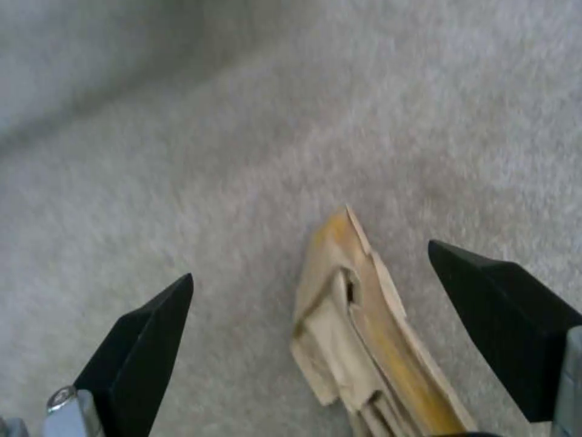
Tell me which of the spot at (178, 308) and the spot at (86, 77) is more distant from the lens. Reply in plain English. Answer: Depth comparison of the spot at (178, 308) and the spot at (86, 77): the farther is the spot at (86, 77).
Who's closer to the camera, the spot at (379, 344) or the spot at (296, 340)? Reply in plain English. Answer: Comparing how far the spot at (379, 344) and the spot at (296, 340) are from the camera, the nearer is the spot at (379, 344).
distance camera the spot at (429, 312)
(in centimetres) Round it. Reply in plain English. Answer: From where the picture was taken, the spot at (429, 312) is about 20 cm away.
